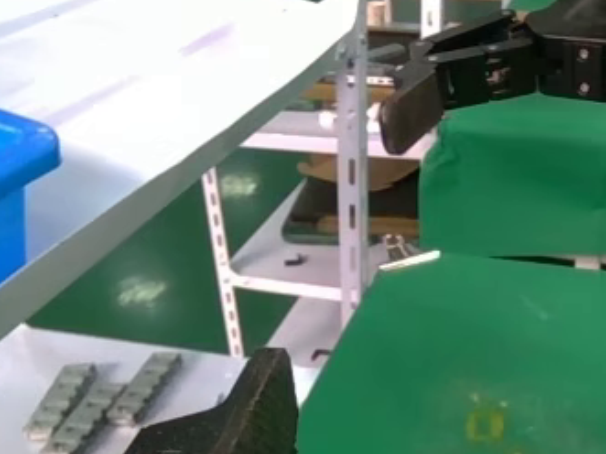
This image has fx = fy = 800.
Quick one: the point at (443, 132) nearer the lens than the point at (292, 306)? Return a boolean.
True
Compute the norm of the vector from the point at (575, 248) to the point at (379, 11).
~1.37 meters
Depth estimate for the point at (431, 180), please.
~1.49 meters
